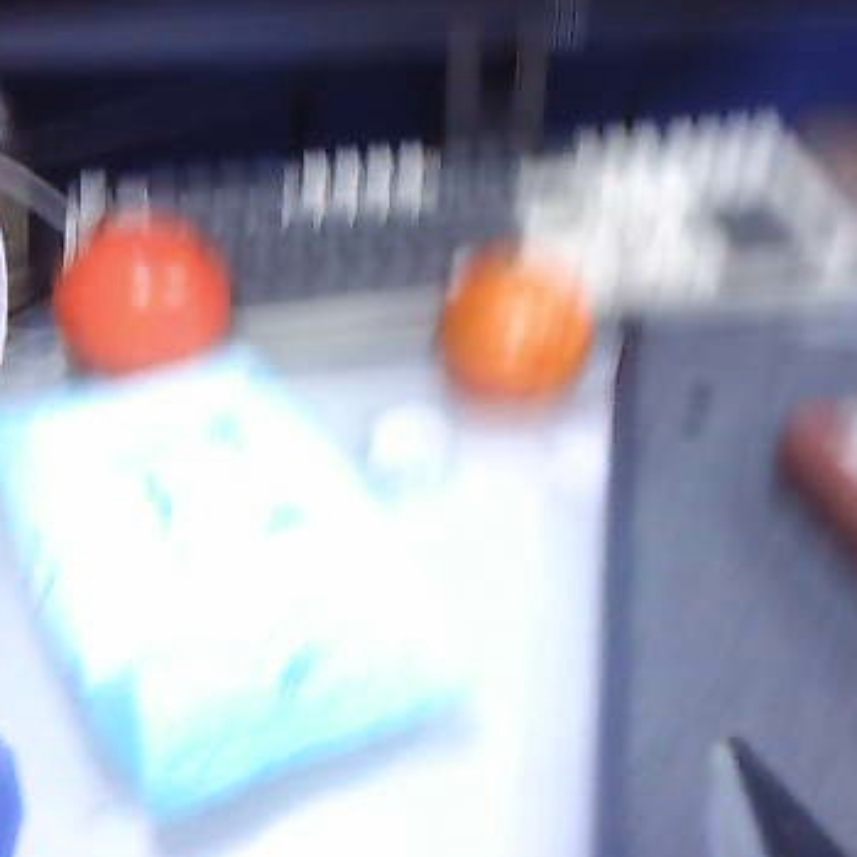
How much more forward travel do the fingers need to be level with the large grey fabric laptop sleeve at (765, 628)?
23.2 centimeters

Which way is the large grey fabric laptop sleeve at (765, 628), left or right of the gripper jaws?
Right

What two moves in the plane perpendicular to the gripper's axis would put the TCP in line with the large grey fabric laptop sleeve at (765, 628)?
Right: 11.5 centimeters and down: 21.6 centimeters

